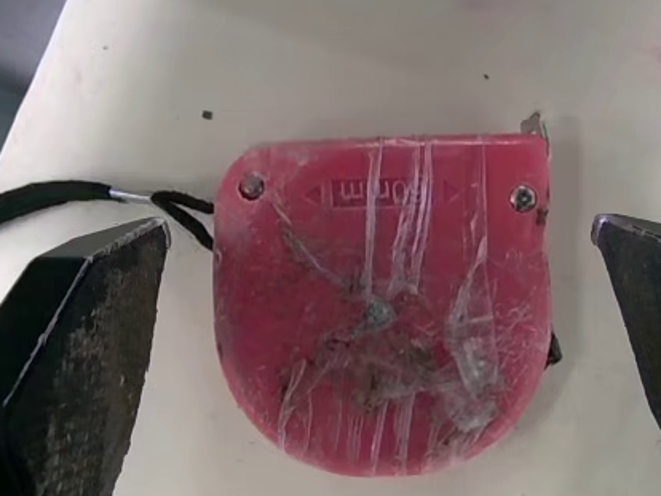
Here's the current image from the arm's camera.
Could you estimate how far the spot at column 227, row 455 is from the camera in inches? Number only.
4.4
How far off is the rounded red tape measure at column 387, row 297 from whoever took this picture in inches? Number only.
3.8
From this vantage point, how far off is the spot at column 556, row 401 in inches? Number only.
4.5
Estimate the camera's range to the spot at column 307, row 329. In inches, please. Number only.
3.8
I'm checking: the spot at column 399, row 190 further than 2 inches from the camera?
yes
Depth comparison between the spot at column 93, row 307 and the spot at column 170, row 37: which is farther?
spot at column 170, row 37
